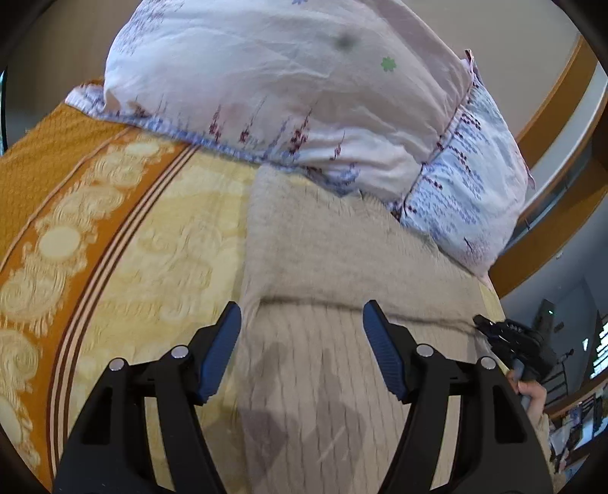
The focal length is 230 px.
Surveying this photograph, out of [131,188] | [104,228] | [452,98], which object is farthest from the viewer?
[452,98]

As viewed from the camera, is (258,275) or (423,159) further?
(423,159)

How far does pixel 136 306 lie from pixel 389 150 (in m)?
0.35

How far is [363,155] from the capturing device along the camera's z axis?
296mm

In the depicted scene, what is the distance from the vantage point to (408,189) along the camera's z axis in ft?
1.21

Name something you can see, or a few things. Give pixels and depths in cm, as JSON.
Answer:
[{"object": "yellow bedspread", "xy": [160, 236], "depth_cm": 16.3}, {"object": "floral pillow", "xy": [289, 87], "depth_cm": 21.1}]

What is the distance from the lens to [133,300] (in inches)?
4.83

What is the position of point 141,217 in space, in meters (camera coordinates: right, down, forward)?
(-0.137, -0.026, 0.163)

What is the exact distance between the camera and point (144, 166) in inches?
7.65

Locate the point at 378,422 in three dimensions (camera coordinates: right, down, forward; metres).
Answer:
(0.061, 0.141, 0.143)

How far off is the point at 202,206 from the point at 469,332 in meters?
0.43

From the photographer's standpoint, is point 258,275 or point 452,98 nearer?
point 258,275

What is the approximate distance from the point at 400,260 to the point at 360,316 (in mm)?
145

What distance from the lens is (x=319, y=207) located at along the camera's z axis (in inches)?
10.98

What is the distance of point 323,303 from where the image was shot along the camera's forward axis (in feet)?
0.64

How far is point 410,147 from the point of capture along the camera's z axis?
0.32 metres

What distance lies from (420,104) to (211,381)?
0.38m

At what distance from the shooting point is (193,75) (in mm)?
179
